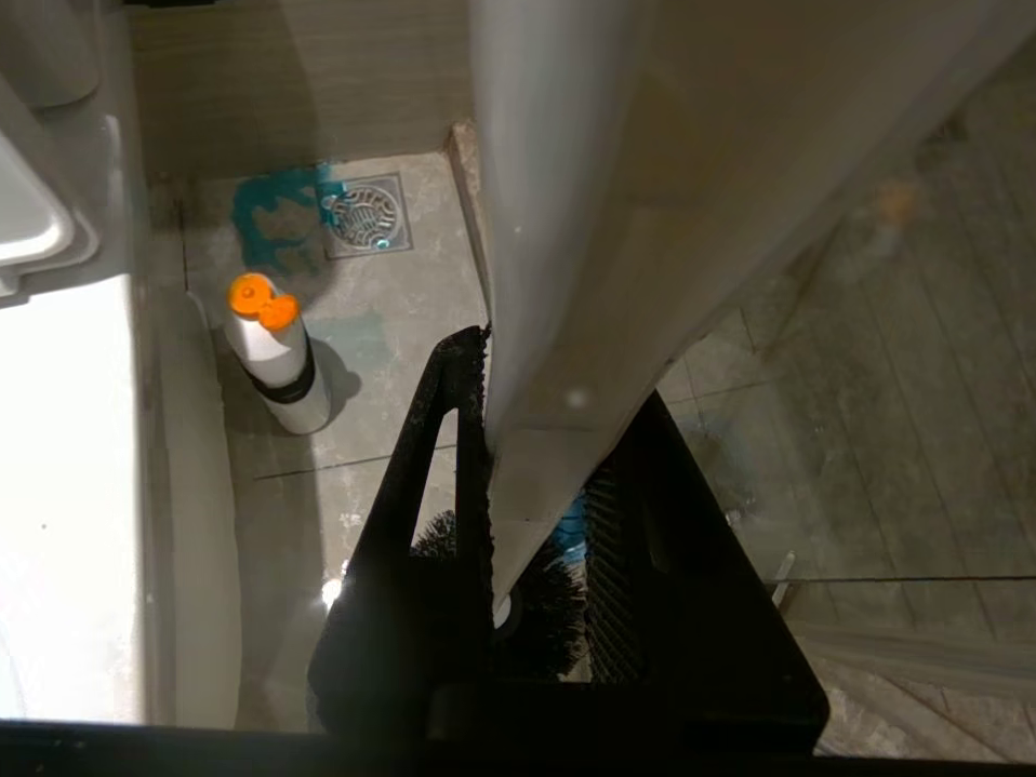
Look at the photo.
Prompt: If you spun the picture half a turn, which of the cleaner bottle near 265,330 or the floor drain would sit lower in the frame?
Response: The floor drain.

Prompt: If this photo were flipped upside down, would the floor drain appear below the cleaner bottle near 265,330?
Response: Yes.

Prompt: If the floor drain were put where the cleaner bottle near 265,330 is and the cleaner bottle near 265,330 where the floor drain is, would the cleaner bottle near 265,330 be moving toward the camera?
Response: No.

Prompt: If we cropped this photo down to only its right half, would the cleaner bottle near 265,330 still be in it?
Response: No.

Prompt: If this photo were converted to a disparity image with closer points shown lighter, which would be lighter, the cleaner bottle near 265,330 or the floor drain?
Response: The cleaner bottle.

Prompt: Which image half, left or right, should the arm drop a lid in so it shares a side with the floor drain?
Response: Left.

